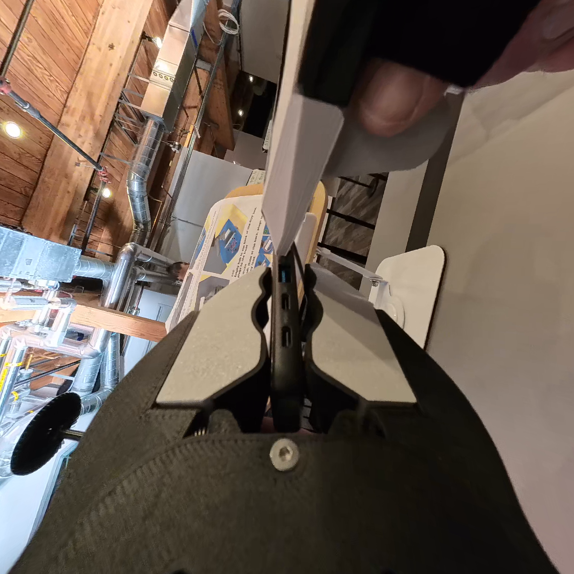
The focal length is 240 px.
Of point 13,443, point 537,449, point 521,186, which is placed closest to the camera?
point 537,449

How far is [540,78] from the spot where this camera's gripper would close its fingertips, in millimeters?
320

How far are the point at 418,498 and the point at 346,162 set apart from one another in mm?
91

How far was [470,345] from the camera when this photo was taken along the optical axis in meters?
0.226

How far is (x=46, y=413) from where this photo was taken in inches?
51.43

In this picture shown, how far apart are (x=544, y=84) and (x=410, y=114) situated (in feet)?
0.986

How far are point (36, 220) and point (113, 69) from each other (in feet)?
5.886

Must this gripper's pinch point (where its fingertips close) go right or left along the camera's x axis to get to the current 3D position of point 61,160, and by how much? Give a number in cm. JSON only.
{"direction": "left", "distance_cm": 231.7}

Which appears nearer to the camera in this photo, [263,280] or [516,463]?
[263,280]

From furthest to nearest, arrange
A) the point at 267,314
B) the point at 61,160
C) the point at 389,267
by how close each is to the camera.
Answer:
the point at 61,160
the point at 389,267
the point at 267,314

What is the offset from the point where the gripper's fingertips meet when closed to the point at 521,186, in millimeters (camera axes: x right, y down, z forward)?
(213, -81, 77)

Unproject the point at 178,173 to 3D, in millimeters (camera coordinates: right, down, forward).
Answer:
(-1948, -2028, 4305)

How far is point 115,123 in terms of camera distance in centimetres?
324.3

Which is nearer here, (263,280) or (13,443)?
(263,280)

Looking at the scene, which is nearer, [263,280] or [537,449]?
[263,280]

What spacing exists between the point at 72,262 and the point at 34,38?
6.432ft

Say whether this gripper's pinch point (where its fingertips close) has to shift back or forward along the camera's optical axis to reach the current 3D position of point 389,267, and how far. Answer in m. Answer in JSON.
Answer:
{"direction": "forward", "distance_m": 0.265}

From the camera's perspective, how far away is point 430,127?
3.12 inches

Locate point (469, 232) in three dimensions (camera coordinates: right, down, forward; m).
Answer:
(0.200, -0.060, 0.265)

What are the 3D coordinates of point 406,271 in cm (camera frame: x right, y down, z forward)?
(17.6, -2.3, 35.4)

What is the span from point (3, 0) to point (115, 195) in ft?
6.665

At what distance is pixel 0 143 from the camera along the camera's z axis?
2066 mm

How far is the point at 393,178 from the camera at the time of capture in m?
0.502

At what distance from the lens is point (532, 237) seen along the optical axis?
0.650 ft

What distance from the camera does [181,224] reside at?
4449 mm

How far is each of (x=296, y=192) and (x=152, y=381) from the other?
7.3 centimetres

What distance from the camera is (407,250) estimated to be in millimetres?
374
